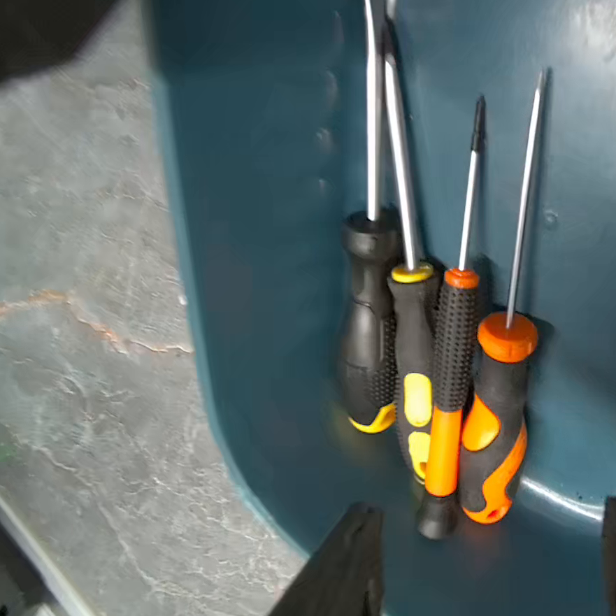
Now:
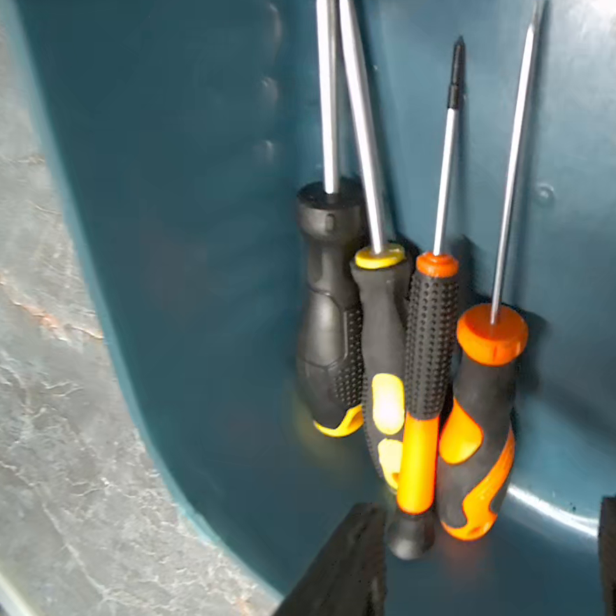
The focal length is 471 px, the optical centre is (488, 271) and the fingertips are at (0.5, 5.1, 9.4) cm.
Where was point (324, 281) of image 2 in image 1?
[364, 294]
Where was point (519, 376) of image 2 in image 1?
[531, 375]
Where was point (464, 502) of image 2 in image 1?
[484, 486]
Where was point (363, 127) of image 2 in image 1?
[401, 166]
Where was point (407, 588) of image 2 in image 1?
[432, 567]
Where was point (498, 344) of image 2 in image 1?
[513, 344]
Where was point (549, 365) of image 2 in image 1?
[556, 364]
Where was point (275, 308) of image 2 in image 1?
[320, 320]
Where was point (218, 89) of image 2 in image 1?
[285, 139]
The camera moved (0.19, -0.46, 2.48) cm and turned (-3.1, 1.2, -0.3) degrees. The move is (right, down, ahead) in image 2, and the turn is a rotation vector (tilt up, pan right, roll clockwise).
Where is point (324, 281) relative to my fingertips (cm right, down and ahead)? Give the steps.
Match in image 1: (364, 294)
Lens distortion: small
With the camera's turn undone = (364, 294) rotated by (3.1, -1.2, 0.3) degrees = (353, 268)
Shift in x = 353 - 324 = 29 px
Pixels from centre = 353 - 488 = -135 px
Depth = (focal length * move right - pixels from centre * move ahead) / shift = (471 * 0.19 - (-135) * 2.48) / 29 = (89.49 - (-334.8)) / 29 = 424.29 / 29 = 14.6 cm
Right of the camera = (x - centre x) * depth / focal length = (324 - 488) * 14.6 / 471 = -5.1 cm
Down from the camera = (y - centre y) * depth / focal length = (281 - 271) * 14.6 / 471 = 0.3 cm
Offset = (right, down, depth) - fingertips = (-5.1, 0.3, 14.6) - (0.5, 5.1, 9.4) = (-5.6, -4.8, 5.2) cm
Between the fingers? no
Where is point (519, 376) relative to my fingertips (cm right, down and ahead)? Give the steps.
Match in image 1: (531, 375)
Lens distortion: small
With the camera's turn undone = (531, 375) rotated by (3.1, -1.2, 0.3) degrees = (520, 349)
Shift in y = 349 - 376 = -27 px
Pixels from centre = 349 - 271 = 78 px
Depth = (focal length * move down - pixels from centre * move ahead) / shift = (471 * (-0.46) - 78 * 2.48) / (-27) = (-216.66 - 193.44) / (-27) = -410.1 / (-27) = 15.2 cm
Right of the camera: about 1.0 cm
Down from the camera: about 3.2 cm
Offset = (right, down, depth) - fingertips = (1.0, 3.2, 15.2) - (0.5, 5.1, 9.4) = (0.5, -1.9, 5.8) cm
Between the fingers? no
